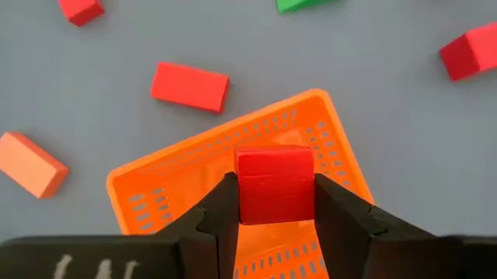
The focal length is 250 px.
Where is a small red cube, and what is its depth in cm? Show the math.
Position in the image: (275, 169)
Endpoints: (273, 146), (277, 222)
Span in the image = sqrt((277 - 273)**2 + (222 - 146)**2) = 76 px
Actual span ~ 2.8 cm
Depth = focal length * actual span / span in the image = 250 * 2.8 / 76 = 9.2 cm
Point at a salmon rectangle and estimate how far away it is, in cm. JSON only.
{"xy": [35, 170], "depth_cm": 20.9}
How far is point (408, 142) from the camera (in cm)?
20.2
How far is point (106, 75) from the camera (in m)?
0.226
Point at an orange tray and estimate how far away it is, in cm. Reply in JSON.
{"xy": [161, 183], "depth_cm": 20.8}
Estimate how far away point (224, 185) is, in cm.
9.1
